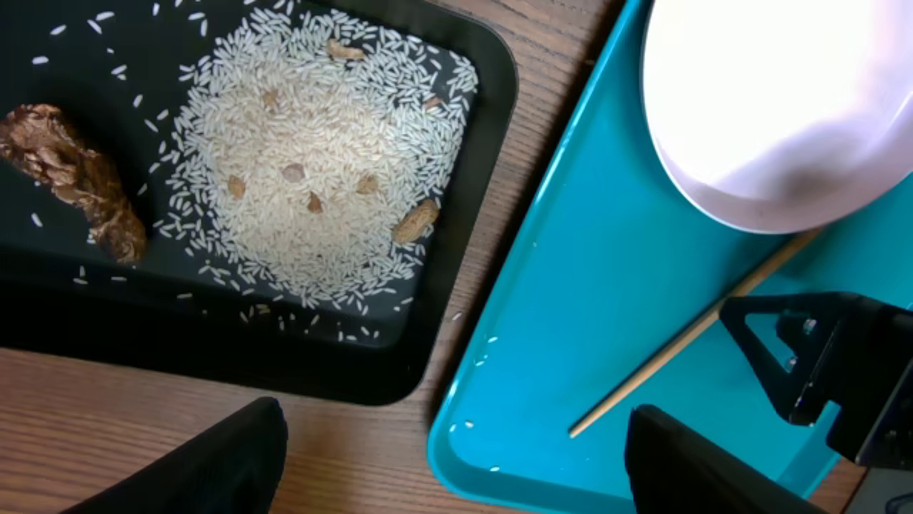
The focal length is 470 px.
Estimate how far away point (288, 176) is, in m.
0.223
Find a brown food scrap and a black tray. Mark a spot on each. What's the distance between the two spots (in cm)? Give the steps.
Brown food scrap: at (46, 149), depth ~ 18.9 cm
Black tray: at (106, 321), depth ~ 23.4 cm
Offset across the image ~ 7.8 cm
Depth offset = 23.4 - 18.9 = 4.5 cm
Total distance = sqrt(offset across the image**2 + depth offset**2) = sqrt(7.8**2 + 4.5**2) = 9.0 cm
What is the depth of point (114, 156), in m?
0.213
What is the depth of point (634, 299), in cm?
28.1
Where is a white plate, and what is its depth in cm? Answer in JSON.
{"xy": [781, 114], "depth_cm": 24.9}
